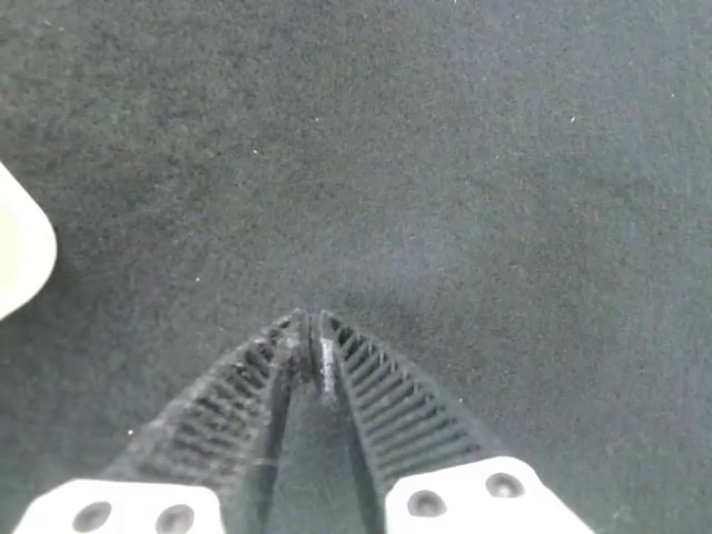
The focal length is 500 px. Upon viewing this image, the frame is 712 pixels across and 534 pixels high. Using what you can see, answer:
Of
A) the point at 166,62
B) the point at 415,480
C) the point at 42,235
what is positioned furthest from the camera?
the point at 166,62

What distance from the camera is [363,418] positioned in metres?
0.093

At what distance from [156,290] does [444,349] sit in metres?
0.089

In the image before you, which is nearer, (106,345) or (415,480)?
(415,480)

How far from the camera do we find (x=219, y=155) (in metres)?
0.157

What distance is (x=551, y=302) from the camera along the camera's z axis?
0.557 feet

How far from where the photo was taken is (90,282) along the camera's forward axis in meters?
0.143

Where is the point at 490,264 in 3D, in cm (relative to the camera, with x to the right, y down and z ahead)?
(4.7, 0.2, 16.8)

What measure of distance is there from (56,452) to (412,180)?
0.130m

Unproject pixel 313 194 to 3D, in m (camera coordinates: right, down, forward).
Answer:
(-0.012, -0.021, 0.160)

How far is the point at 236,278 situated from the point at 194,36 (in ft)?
0.261

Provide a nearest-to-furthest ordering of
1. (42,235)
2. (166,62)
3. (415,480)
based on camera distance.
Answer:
(415,480) < (42,235) < (166,62)

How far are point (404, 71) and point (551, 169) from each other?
62 mm

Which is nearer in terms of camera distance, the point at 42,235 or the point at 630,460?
the point at 42,235

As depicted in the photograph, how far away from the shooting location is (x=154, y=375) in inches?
5.59

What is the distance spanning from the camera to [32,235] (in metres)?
0.137

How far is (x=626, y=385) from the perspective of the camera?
0.170 meters

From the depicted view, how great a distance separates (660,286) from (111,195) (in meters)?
0.184

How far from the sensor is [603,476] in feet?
0.533

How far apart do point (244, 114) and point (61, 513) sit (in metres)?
0.122

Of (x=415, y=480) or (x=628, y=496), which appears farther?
(x=628, y=496)

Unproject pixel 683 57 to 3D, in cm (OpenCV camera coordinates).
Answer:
(13.2, -8.0, 20.0)

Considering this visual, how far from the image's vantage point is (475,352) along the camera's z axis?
6.36 inches
